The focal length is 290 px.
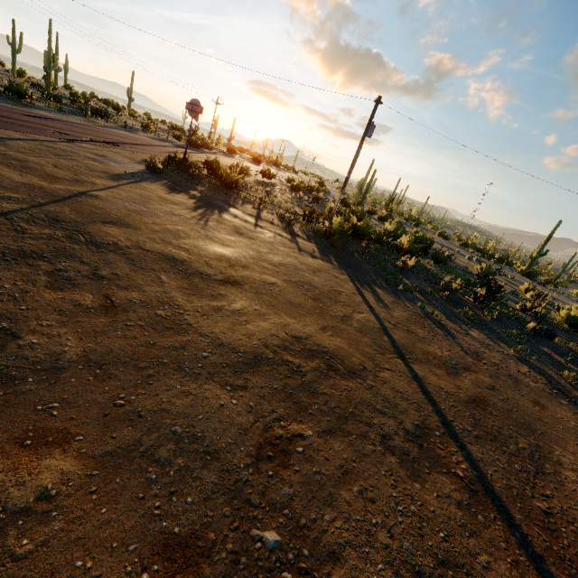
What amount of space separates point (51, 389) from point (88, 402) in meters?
0.50

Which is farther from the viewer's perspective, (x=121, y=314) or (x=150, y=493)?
(x=121, y=314)

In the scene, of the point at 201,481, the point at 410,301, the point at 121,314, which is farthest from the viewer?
the point at 410,301

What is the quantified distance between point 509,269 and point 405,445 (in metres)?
68.4

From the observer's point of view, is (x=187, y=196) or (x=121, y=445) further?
(x=187, y=196)

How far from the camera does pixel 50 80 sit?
3450 centimetres

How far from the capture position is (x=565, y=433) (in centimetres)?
751

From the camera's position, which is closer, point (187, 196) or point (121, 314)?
point (121, 314)

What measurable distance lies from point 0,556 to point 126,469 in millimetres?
1063

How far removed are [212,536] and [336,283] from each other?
9.47m

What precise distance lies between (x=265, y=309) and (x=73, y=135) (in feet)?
65.3

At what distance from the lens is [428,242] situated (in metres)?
35.3

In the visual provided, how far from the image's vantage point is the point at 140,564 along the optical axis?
8.71 feet

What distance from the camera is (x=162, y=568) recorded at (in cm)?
267

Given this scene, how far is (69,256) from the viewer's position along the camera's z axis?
21.5 feet

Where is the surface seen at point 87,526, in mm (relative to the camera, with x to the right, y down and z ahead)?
(-1926, 2262, 2758)

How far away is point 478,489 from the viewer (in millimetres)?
4781

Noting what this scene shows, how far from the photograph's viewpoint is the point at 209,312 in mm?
6574

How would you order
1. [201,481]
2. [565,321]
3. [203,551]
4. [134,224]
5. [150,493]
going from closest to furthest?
[203,551], [150,493], [201,481], [134,224], [565,321]

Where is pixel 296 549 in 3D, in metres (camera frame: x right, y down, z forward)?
(0.08, 2.86, 3.17)

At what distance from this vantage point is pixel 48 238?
6.85 meters

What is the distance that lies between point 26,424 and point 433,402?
713 cm

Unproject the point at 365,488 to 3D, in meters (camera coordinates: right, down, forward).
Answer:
(1.07, 2.80, 4.06)
